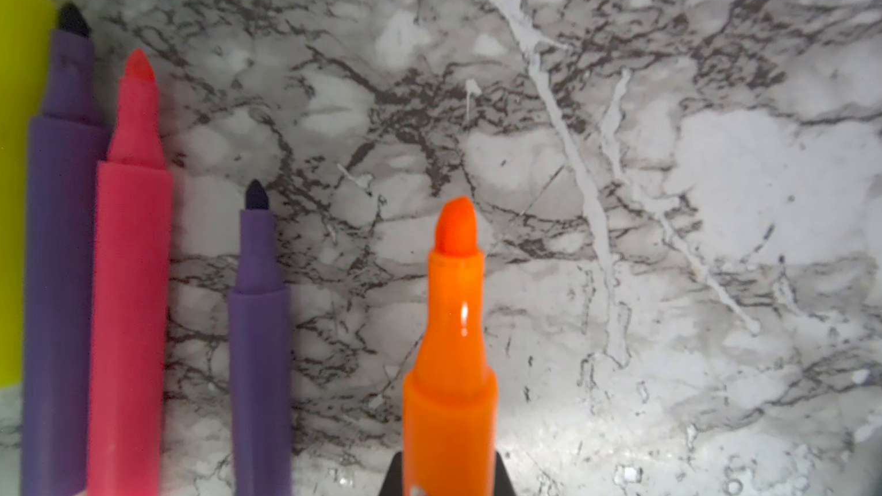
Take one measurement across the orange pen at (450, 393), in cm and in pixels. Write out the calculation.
True span ≈ 1.4 cm
Endpoints: (404, 391), (497, 395)
Apparent span = √((497 − 404)² + (395 − 391)²) = 93 px
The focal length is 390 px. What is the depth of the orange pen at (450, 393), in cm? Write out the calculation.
Depth = focal length × true span ÷ apparent span = 390 × 1.4 ÷ 93 = 5.9 cm
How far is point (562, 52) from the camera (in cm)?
10.2
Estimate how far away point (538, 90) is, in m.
0.10
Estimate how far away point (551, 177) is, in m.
0.11
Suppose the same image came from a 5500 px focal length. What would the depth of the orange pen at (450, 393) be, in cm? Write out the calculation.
Depth = focal length × true span ÷ apparent span = 5500 × 1.4 ÷ 93 = 82.8 cm
